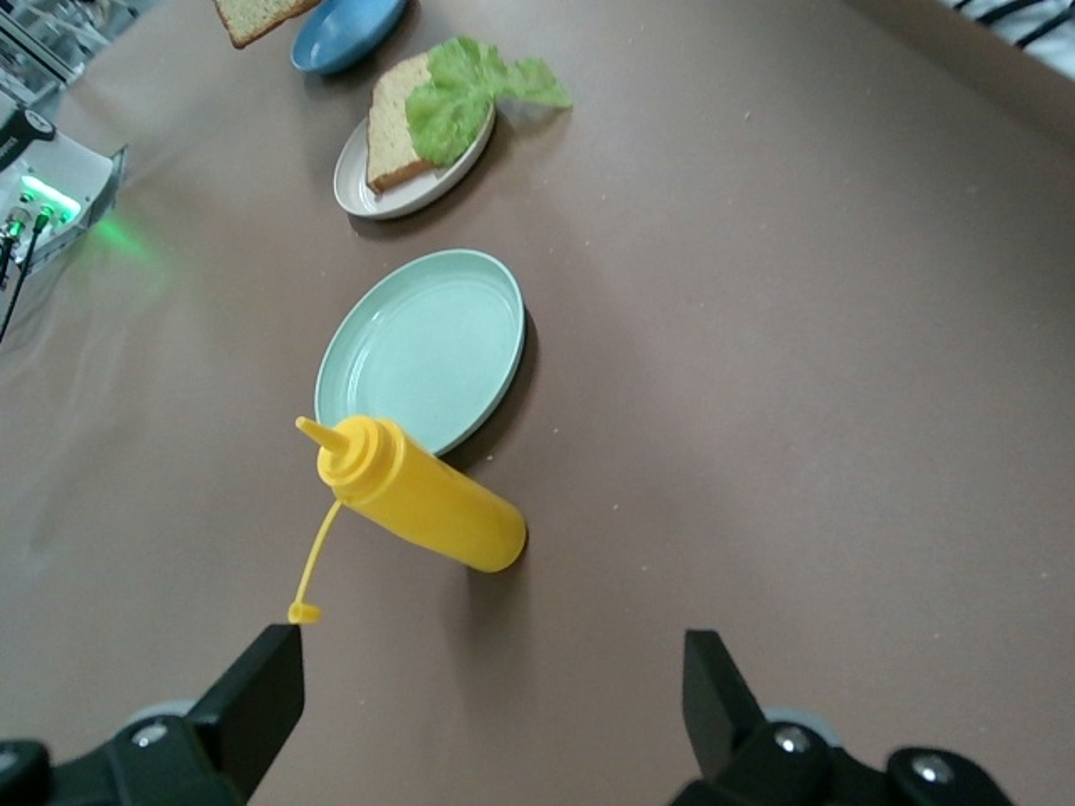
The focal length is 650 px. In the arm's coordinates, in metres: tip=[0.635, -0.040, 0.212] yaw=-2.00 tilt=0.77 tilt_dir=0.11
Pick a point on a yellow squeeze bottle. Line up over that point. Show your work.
Yellow squeeze bottle: at (382, 477)
Spot straight below the gripper: (706, 707)
Offset right in the image: about -0.110 m
Offset up in the image: about 0.098 m
Image right, in the arm's axes = (cos(yaw), sin(yaw)) = (cos(-2.00), sin(-2.00)) = (-0.416, -0.909)
Image up, in the arm's axes = (-sin(yaw), cos(yaw)) = (0.909, -0.416)
Move = offset right * image right + offset up * image up = -0.110 * (-0.416, -0.909) + 0.098 * (0.909, -0.416) = (0.135, 0.059) m
Goal = tip + move = (0.635, -0.040) + (0.135, 0.059) = (0.770, 0.019) m
Distance to move = sqrt(0.135^2 + 0.059^2) = 0.147 m
Lined up to begin with (within 0.02 m)? 0.147 >= 0.02, so no
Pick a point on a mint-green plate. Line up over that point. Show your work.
Mint-green plate: at (424, 356)
Spot straight below the gripper: (706, 707)
Offset right in the image: about -0.195 m
Offset up in the image: about 0.276 m
Image right, in the arm's axes = (cos(yaw), sin(yaw)) = (cos(-2.00), sin(-2.00)) = (-0.416, -0.909)
Image up, in the arm's axes = (-sin(yaw), cos(yaw)) = (0.909, -0.416)
Move = offset right * image right + offset up * image up = -0.195 * (-0.416, -0.909) + 0.276 * (0.909, -0.416) = (0.332, 0.062) m
Goal = tip + move = (0.635, -0.040) + (0.332, 0.062) = (0.967, 0.022) m
Distance to move = sqrt(0.332^2 + 0.062^2) = 0.338 m
Lined up to begin with (within 0.02 m)? 0.338 >= 0.02, so no
